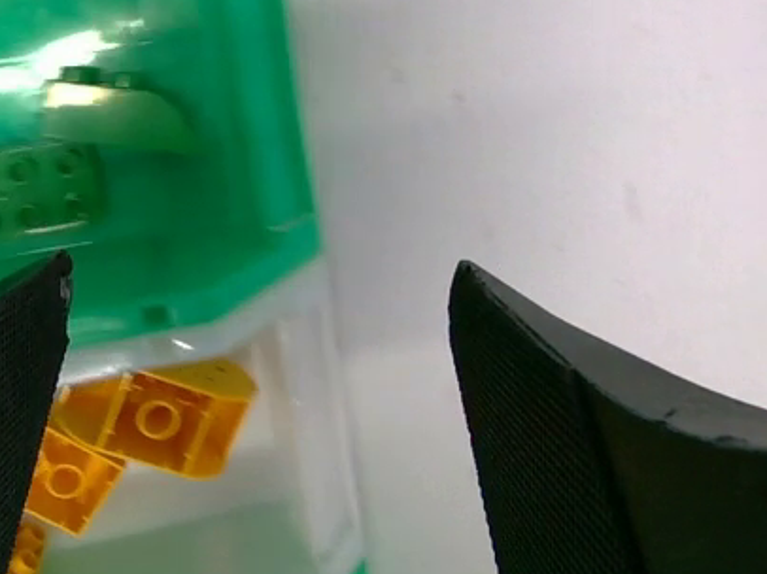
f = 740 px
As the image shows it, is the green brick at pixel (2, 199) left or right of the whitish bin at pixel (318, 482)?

Left.

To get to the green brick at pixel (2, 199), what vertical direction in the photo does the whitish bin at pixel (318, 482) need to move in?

Up.

